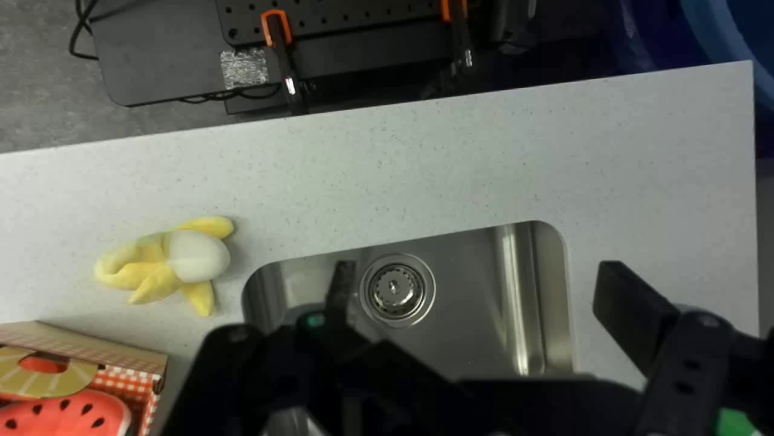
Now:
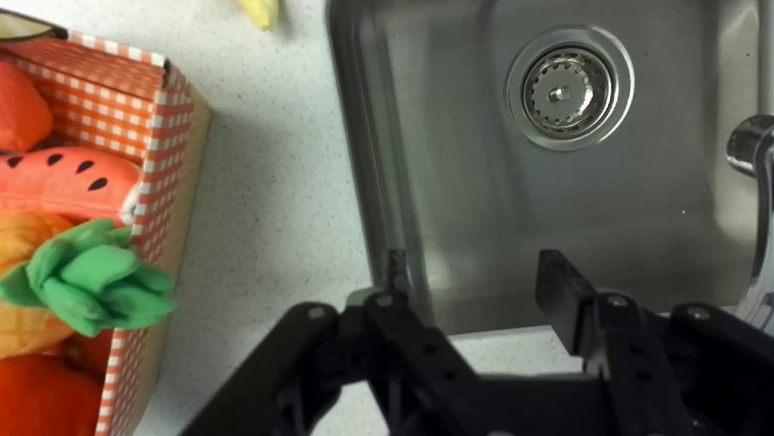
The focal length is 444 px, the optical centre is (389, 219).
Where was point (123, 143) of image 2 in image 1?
[105, 379]
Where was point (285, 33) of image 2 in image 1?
[216, 311]
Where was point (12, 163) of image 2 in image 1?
[36, 411]
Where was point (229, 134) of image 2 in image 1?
[178, 367]
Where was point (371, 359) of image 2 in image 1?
on the gripper
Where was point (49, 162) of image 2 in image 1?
[62, 407]
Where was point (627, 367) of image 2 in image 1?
on the gripper
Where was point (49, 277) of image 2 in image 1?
out of view
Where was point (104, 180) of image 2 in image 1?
[102, 419]
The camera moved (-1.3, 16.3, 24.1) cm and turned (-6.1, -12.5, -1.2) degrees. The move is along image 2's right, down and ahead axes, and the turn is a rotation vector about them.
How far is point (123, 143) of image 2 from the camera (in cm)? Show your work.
Match in image 1: (105, 379)
Lens distortion: small
Corrected for the turn = (105, 379) rotated by (6.1, 12.5, 1.2) degrees = (230, 310)
Disparity in y = 310 - 143 = 167 px
Pixels from centre = 310 - 219 = 91 px
Depth = (focal length * move down - pixels from centre * move ahead) / disparity = (444 * 16.3 - 91 * 24.1) / 167 = (7237.2 - 2193.1) / 167 = 5044.1 / 167 = 30.2 cm
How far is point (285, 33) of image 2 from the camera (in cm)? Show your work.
Match in image 1: (216, 311)
Lens distortion: small
Corrected for the turn = (216, 311) rotated by (6.1, 12.5, 1.2) degrees = (321, 256)
Disparity in y = 256 - 33 = 223 px
Pixels from centre = 256 - 219 = 37 px
Depth = (focal length * move down - pixels from centre * move ahead) / disparity = (444 * 16.3 - 37 * 24.1) / 223 = (7237.2 - 891.7) / 223 = 6345.5 / 223 = 28.5 cm
